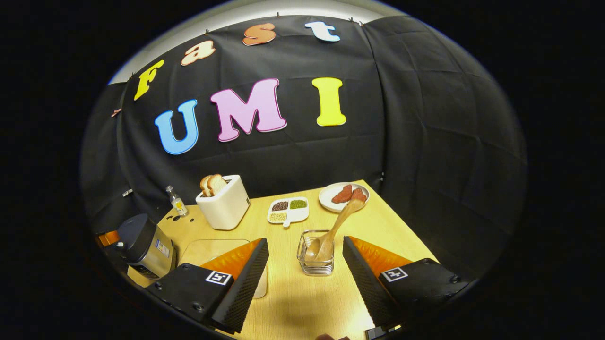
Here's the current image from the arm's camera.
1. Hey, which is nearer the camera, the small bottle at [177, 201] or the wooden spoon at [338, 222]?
the wooden spoon
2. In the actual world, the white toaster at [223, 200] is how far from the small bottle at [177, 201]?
~363 millimeters
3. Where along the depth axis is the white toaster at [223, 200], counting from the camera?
~463 millimeters
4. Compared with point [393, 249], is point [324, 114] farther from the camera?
yes
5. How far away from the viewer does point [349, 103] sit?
~722 millimeters
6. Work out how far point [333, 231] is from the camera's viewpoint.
~286 millimeters
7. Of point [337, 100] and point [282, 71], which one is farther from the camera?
point [337, 100]
